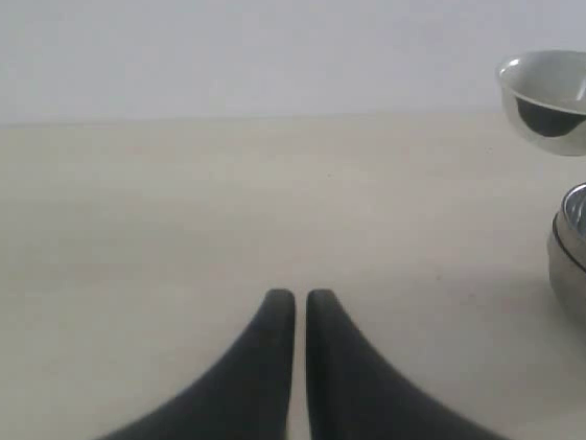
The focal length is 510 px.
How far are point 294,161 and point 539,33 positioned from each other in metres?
0.379

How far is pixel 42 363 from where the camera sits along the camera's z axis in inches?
13.78

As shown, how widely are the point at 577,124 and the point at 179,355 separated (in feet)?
0.950

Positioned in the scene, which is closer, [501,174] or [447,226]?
[447,226]

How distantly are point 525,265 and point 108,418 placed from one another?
12.98 inches

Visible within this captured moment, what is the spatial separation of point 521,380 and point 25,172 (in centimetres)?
51.2

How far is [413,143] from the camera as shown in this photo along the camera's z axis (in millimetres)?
631

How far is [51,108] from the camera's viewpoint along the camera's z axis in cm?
65.2

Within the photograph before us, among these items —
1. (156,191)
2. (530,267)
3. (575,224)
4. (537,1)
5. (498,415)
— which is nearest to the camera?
(498,415)

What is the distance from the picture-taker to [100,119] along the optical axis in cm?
66.9

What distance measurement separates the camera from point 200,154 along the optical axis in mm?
599

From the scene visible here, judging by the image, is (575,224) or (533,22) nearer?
(575,224)

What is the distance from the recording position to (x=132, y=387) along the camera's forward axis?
1.094 feet

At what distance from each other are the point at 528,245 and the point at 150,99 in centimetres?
47.4

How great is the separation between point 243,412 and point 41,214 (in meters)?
0.487

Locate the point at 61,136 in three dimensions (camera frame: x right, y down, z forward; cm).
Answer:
(-28.1, -10.2, 63.4)

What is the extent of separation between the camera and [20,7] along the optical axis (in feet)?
1.900

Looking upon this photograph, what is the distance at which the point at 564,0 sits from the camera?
0.648 m

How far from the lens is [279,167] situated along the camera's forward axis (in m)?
0.572

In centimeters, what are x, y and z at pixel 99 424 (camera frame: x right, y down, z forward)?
(-11.4, 12.1, 31.3)

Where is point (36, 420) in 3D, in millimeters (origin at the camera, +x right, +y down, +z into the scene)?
(-153, 119, 317)

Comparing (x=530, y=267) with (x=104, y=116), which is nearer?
(x=530, y=267)

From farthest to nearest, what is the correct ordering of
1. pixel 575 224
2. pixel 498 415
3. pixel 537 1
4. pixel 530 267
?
pixel 537 1, pixel 530 267, pixel 575 224, pixel 498 415
